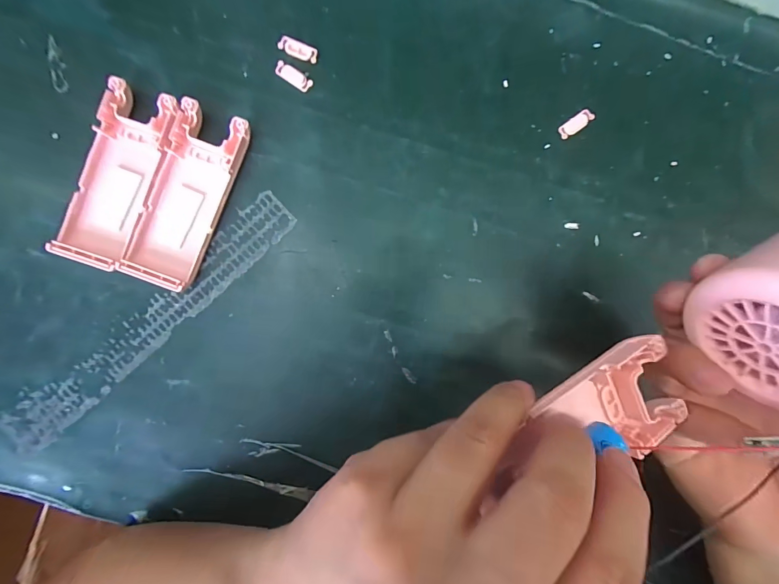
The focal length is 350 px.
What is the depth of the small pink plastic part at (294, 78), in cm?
21.2
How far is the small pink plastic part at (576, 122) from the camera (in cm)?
21.6
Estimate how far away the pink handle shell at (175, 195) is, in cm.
20.5
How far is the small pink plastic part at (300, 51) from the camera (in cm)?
21.2
